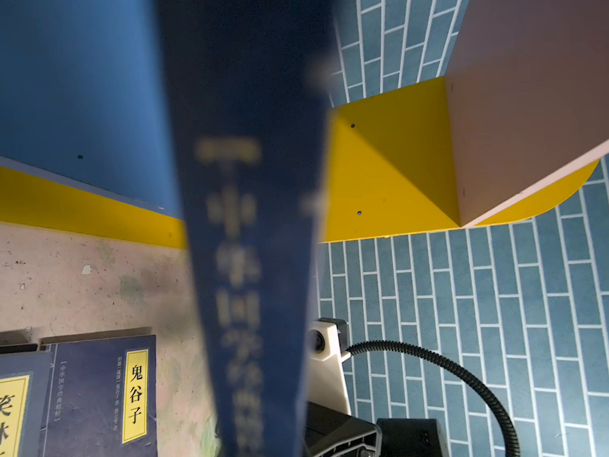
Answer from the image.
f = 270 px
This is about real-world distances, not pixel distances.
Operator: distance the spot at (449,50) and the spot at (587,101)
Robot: 59.1 centimeters
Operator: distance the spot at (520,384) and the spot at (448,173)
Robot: 53.8 centimeters
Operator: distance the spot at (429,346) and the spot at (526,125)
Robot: 60.0 centimeters
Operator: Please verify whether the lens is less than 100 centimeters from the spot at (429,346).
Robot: Yes
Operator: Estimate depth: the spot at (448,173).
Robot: 41.2 centimeters
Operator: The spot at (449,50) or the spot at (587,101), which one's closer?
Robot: The spot at (587,101)
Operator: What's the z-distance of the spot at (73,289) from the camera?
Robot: 24.2 centimeters
